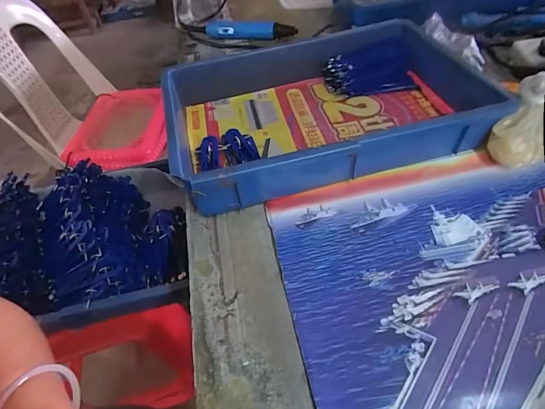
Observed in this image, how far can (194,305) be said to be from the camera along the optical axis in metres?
0.357

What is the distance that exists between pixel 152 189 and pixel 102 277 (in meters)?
0.233

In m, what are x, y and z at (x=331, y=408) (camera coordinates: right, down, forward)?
(0.049, 0.168, 0.281)

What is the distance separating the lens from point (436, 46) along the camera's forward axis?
1.828 feet

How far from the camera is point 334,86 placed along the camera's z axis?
1.894 ft

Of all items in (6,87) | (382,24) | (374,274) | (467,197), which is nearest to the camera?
(374,274)

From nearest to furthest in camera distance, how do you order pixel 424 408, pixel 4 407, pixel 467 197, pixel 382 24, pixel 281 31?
pixel 4 407, pixel 424 408, pixel 467 197, pixel 382 24, pixel 281 31

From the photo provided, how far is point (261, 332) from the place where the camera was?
1.083ft

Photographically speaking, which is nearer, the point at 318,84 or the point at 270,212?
the point at 270,212

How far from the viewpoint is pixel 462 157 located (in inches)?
18.12

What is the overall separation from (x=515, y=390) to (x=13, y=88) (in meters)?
1.158

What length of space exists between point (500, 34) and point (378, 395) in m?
0.699

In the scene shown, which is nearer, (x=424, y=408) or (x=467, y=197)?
(x=424, y=408)

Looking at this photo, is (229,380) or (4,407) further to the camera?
(229,380)

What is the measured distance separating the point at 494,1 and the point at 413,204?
497 millimetres

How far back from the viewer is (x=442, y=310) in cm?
33.1

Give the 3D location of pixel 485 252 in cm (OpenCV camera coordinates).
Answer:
(23.0, 5.2, 36.8)

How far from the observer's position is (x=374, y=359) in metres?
0.305

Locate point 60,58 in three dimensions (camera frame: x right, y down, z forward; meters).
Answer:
(-1.120, -0.771, 1.800)

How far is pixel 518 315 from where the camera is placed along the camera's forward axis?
0.321 meters

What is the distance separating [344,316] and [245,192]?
6.93 inches

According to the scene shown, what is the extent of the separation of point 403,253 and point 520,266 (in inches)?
4.52

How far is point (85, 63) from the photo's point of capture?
1.111 m
